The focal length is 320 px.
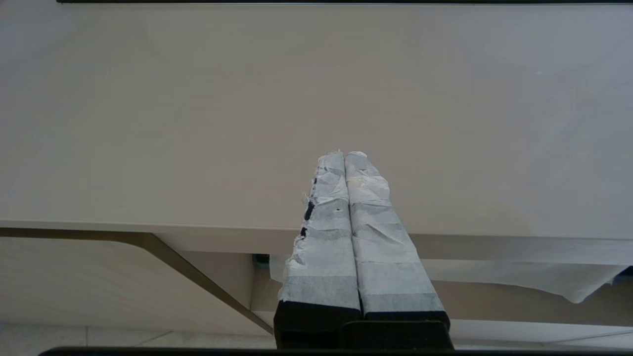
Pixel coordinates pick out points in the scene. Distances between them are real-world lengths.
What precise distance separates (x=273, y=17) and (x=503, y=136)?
0.275m

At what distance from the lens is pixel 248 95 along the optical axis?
305 mm

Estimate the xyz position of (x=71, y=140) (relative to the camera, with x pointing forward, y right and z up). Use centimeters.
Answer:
(28.0, -21.6, 3.7)

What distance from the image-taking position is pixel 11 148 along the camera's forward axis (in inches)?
10.90

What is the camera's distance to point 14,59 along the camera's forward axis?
1.118 feet

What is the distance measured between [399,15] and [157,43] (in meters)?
0.273

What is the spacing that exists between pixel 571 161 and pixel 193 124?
1.043 ft

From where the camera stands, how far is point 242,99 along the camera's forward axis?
30.2 cm

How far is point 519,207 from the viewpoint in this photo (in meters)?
0.231

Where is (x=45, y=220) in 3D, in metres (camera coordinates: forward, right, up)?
(0.236, -0.202, -0.028)

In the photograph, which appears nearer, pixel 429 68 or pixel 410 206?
pixel 410 206

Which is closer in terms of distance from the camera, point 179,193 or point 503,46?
point 179,193

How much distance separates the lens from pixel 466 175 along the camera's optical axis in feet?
0.817

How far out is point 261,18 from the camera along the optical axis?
14.44 inches

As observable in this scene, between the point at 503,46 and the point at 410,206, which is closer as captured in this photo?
the point at 410,206

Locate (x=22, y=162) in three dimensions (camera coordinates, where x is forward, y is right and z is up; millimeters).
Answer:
(268, -248, 17)

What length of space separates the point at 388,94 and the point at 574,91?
0.570ft

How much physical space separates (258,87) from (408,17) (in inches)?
7.62

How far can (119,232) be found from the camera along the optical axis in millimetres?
239

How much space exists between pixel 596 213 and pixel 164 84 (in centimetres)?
38.1

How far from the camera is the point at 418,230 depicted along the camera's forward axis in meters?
0.221
